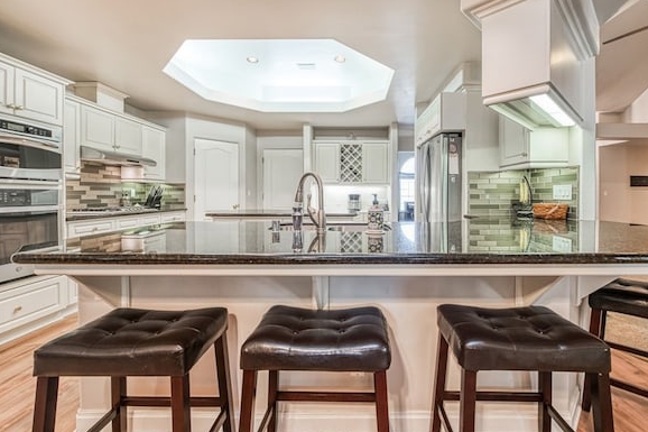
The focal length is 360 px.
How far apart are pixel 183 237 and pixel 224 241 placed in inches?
10.0

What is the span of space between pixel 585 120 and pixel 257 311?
104 inches

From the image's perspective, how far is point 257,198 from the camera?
684 centimetres

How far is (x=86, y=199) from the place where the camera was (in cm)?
434

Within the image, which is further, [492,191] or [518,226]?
[492,191]

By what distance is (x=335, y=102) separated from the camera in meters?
5.49

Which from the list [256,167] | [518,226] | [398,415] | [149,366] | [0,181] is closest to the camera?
[149,366]

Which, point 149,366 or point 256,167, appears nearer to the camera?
point 149,366

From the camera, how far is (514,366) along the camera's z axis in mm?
1067

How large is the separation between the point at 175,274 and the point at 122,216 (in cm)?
321

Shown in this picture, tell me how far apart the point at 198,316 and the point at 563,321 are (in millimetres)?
1287

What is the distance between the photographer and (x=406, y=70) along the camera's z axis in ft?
12.1

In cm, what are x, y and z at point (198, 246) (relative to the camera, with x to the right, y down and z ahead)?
(-46, 11, 134)

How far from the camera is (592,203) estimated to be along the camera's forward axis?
2.60 m

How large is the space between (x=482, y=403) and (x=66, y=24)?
3818mm

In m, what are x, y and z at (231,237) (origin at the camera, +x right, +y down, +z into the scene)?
(-0.41, 0.09, 1.63)

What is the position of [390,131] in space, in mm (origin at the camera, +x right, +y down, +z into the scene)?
(1183, -1488, 6249)

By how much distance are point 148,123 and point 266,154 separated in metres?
2.29

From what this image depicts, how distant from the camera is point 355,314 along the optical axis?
4.44ft

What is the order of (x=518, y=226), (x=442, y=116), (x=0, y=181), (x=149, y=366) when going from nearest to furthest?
(x=149, y=366), (x=518, y=226), (x=0, y=181), (x=442, y=116)

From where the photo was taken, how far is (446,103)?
11.0ft

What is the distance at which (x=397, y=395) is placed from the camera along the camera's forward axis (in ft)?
5.21

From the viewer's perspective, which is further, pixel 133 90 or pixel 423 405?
pixel 133 90
